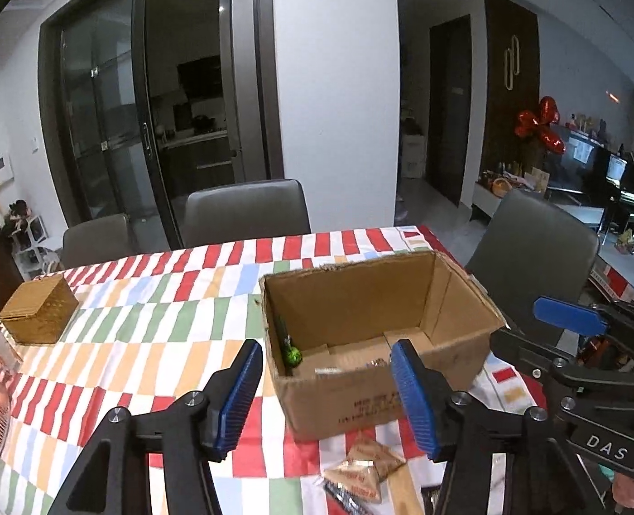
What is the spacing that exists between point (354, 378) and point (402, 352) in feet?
0.39

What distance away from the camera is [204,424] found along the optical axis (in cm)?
7.1

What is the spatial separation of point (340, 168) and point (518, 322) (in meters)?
1.08

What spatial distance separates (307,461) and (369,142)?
136.6cm

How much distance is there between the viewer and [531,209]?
0.62 m

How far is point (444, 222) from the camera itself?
2.38m

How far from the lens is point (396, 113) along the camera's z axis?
4.043 ft

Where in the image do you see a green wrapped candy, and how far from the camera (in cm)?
(292, 356), 36.1 cm

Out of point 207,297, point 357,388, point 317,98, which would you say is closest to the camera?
point 357,388

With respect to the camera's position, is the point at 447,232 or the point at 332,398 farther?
the point at 447,232

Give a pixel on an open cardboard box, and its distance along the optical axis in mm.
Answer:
[448,283], 330 mm

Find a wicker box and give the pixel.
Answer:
(40,310)

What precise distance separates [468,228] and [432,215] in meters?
0.39

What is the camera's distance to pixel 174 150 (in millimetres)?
2984

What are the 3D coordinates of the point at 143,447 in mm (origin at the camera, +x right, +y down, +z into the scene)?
(-57, 60, 61)

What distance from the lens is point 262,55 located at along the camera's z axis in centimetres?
103.3

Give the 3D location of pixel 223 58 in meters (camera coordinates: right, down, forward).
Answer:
(-0.529, -1.124, 1.211)

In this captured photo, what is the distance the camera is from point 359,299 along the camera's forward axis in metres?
0.36

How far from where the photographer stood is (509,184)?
1.88 meters

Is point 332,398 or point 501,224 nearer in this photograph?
point 332,398
